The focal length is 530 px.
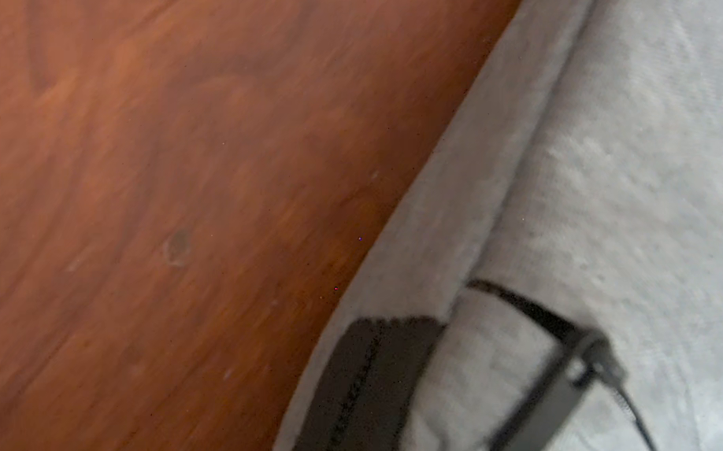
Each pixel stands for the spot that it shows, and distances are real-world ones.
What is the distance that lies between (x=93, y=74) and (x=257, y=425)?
0.071 metres

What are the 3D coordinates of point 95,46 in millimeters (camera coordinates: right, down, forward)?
(-46, -29, 87)

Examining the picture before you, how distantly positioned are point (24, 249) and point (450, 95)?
0.320 ft

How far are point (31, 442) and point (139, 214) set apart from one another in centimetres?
4.0

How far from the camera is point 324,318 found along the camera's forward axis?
0.383ft

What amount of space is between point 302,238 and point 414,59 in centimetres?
4.9

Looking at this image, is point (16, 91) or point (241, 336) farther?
point (241, 336)

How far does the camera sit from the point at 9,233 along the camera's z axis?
8.2 cm

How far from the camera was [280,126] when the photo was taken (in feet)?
0.354

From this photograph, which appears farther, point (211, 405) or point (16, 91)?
point (211, 405)

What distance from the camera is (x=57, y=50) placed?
3.29 inches

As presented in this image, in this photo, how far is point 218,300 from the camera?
103 millimetres

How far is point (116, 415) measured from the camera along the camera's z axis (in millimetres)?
93

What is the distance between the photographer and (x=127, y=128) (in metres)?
0.091

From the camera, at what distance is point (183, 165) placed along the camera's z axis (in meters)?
0.097

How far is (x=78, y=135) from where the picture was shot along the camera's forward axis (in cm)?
8.6

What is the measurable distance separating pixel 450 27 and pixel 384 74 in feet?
0.075

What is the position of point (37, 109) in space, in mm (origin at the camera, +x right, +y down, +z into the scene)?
(-54, -18, 83)

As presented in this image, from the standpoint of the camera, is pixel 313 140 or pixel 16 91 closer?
pixel 16 91

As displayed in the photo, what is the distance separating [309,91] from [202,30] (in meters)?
0.025

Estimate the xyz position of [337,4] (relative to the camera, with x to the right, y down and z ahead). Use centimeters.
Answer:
(-0.6, -4.5, 11.4)
